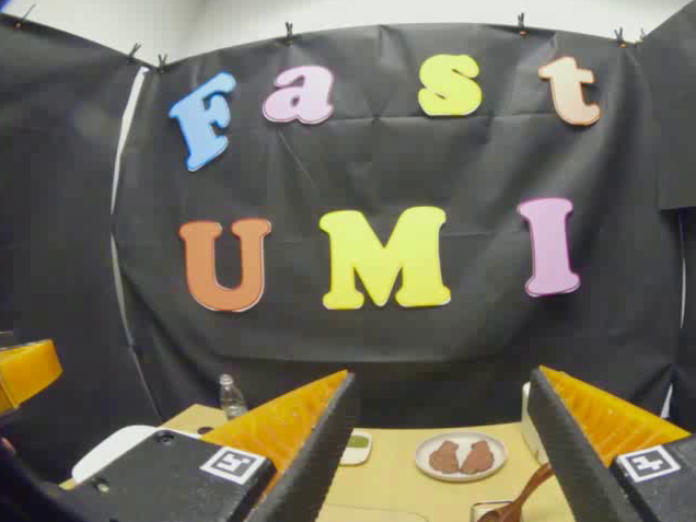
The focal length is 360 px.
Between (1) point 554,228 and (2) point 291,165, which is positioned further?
(2) point 291,165

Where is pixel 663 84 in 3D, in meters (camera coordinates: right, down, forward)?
(1.029, -0.691, 0.682)

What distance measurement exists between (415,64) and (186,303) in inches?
44.93

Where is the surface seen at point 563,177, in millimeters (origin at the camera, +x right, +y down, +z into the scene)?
(632, -282, 885)

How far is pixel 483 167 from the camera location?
3.125ft

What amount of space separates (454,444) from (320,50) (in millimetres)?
1411

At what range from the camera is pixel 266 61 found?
40.71 inches

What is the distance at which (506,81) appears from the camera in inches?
37.02

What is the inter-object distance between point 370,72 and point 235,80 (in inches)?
18.34

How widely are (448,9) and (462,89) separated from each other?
0.579m

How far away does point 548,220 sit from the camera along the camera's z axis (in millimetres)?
890

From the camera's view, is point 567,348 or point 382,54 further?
point 382,54

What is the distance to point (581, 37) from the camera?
34.41 inches

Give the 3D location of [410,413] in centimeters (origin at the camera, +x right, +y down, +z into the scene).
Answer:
(15.9, 51.4, 94.9)

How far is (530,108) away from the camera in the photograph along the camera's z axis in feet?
3.019

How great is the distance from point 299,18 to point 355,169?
2.843 ft

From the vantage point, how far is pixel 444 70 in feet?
3.184

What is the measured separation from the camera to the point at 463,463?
24.46 inches

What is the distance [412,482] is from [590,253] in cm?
86.0

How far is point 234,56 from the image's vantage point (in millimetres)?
1018
